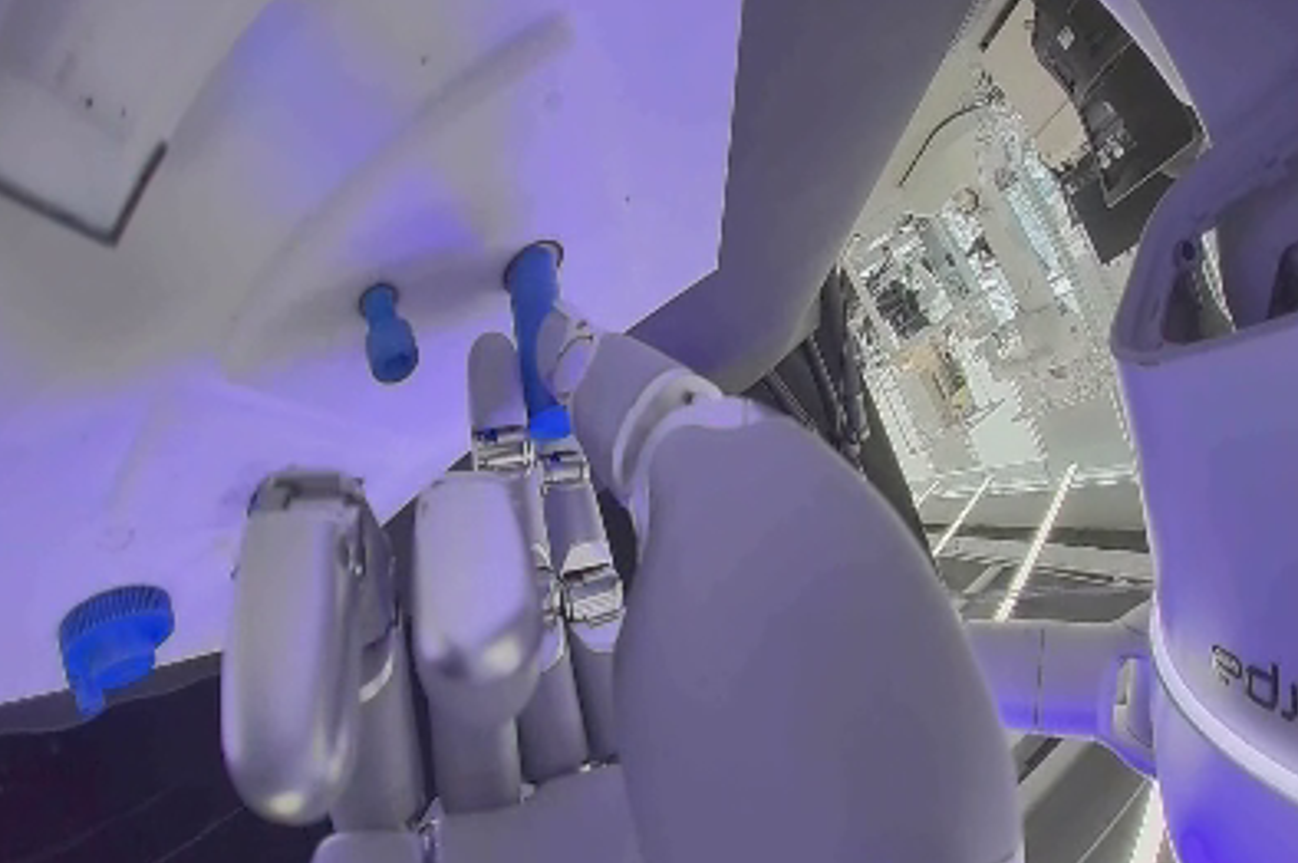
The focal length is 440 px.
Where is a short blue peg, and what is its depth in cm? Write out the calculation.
Location: (387, 331)
Edges: (382, 281), (396, 382)
Size in pixels = sqrt((396 - 382)^2 + (382 - 281)^2) = 102 px
Real size ≈ 2.4 cm
Depth = focal length * real size / size in pixels = 440 * 2.4 / 102 = 10.4 cm
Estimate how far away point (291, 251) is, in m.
0.075
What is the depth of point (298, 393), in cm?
10.9
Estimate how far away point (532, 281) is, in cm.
12.6
